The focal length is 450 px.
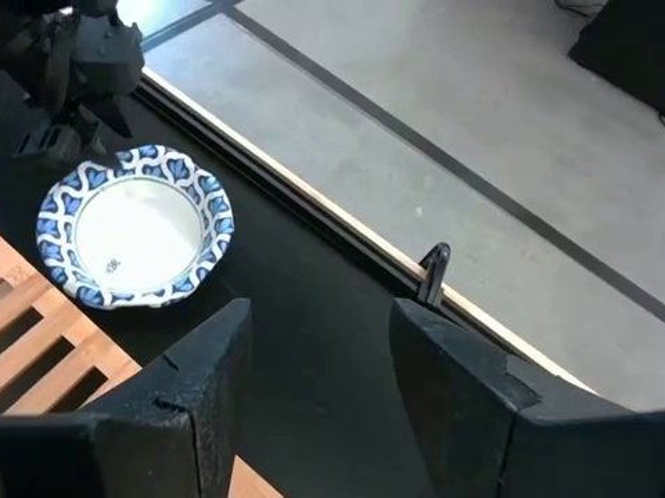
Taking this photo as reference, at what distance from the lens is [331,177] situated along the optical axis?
1.61m

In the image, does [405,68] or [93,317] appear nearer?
[93,317]

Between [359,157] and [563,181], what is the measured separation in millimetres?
838

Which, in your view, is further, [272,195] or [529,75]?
[529,75]

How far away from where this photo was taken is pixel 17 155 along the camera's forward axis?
0.34 m

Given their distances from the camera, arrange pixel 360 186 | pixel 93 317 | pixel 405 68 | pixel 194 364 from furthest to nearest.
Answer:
pixel 405 68
pixel 360 186
pixel 93 317
pixel 194 364

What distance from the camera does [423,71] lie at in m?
2.04

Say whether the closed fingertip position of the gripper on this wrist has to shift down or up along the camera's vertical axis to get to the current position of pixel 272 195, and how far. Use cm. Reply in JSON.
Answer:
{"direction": "up", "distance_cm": 8.0}

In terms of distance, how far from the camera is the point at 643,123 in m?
2.17

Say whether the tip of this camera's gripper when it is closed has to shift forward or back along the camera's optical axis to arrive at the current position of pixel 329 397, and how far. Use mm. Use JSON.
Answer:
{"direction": "forward", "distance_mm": 317}

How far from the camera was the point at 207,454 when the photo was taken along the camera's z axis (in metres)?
0.07

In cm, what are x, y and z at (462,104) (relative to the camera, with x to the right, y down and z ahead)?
(55.0, -62.1, 198.3)

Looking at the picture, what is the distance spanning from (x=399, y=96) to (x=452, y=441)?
198.6cm

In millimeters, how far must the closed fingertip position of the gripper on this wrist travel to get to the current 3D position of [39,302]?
222

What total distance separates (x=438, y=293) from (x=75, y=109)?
38.7 cm

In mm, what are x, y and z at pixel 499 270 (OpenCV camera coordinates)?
(558, 72, 1574)

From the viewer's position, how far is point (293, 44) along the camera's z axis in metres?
1.95

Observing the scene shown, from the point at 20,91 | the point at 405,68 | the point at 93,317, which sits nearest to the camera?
the point at 93,317

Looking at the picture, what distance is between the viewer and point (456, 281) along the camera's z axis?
1.51 meters

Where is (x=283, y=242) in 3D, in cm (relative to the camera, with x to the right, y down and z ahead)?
(-5.5, -0.7, 49.7)

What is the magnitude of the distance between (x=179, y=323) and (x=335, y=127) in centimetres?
143.9

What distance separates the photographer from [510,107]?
2.04m

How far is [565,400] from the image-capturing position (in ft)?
0.21

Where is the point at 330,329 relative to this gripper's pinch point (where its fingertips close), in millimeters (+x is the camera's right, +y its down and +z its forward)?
(-3, 64, 350)

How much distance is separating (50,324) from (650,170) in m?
2.35

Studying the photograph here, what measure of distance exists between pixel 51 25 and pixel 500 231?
156.9 cm

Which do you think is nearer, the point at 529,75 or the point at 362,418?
the point at 362,418
